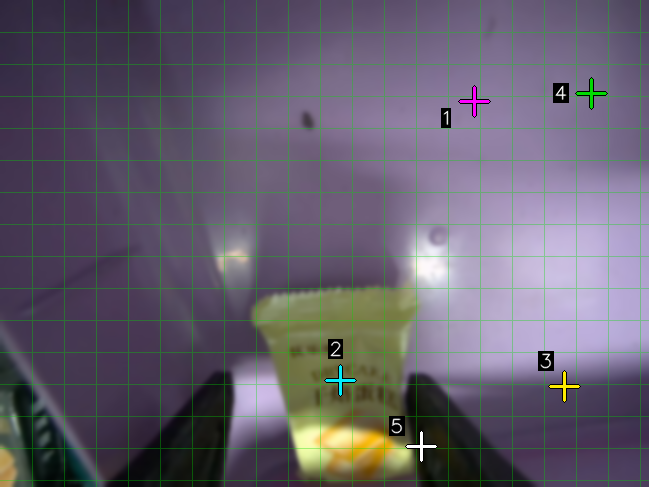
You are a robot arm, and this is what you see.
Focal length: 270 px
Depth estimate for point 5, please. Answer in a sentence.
Point 5 lies at roughly 91 mm from the camera.
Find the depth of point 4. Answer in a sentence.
The depth at point 4 is 81 mm.
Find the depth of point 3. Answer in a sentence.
Relative to the camera, point 3 sits at a depth of 113 mm.
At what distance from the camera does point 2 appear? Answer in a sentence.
Looking through the camera, point 2 is about 93 mm away.
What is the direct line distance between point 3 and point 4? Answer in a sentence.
Point 3 and point 4 are 103 mm apart.
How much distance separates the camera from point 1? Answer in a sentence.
Looking through the camera, point 1 is about 82 mm away.
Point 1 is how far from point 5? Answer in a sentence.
Point 5 and point 1 sit about 104 mm from each other.
